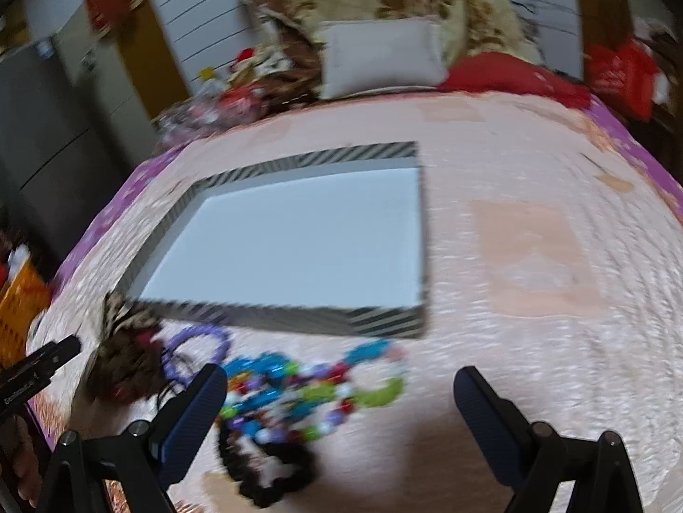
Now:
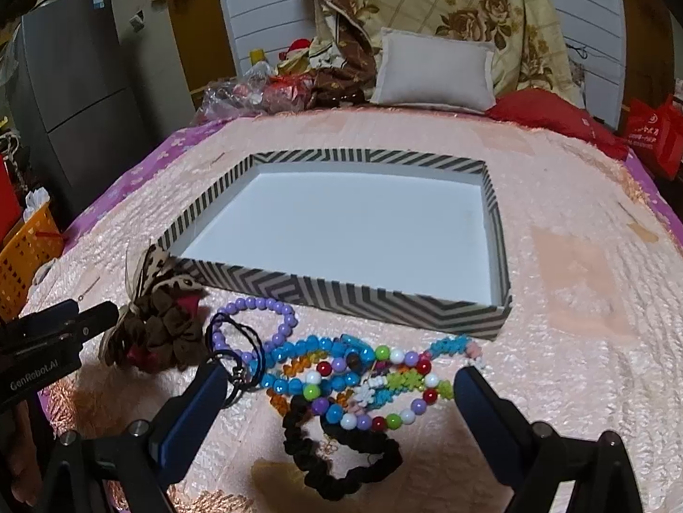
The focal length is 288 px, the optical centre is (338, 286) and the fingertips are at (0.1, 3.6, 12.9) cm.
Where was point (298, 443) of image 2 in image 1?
[228, 457]
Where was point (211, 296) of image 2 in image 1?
[164, 329]
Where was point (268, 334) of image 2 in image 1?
[207, 359]
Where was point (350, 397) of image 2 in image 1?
[265, 413]
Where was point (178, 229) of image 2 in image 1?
[135, 269]
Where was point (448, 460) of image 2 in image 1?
[369, 470]
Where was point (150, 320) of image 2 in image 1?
[113, 359]
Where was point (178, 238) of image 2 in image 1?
[135, 279]
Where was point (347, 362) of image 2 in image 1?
[265, 379]
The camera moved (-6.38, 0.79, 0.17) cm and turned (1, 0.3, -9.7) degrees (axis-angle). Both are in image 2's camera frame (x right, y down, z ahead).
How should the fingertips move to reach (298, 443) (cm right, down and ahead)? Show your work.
In image 1: (228, 457)
Lens distortion: too large to triangulate
Estimated depth ≈ 14.3 cm
Right of the camera ≈ -2.2 cm
Down from the camera ≈ 8.8 cm
From the fingertips = (right, down, depth) - fingertips = (-2.2, 8.8, 14.3) - (0.1, 3.6, 12.9) = (-2.3, 5.2, 1.4) cm
Between the fingers? no
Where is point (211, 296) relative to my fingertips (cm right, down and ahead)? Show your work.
In image 1: (164, 329)
Lens distortion: too large to triangulate
Estimated depth ≈ 24.6 cm
Right of the camera ≈ -11.6 cm
Down from the camera ≈ 0.9 cm
From the fingertips = (right, down, depth) - fingertips = (-11.6, 0.9, 24.6) - (0.1, 3.6, 12.9) = (-11.7, -2.7, 11.7) cm
Between the fingers? no
